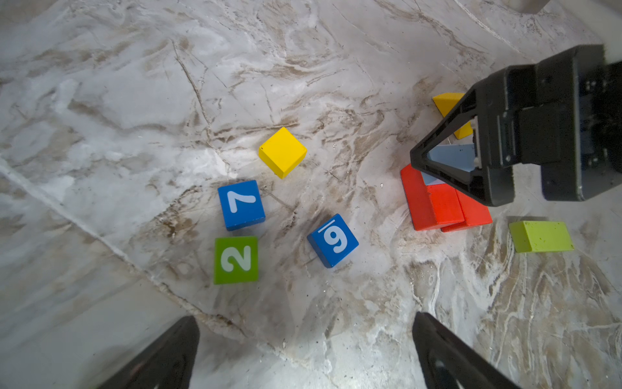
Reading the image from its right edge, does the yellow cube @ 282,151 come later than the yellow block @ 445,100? yes
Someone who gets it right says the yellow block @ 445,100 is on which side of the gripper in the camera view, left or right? right
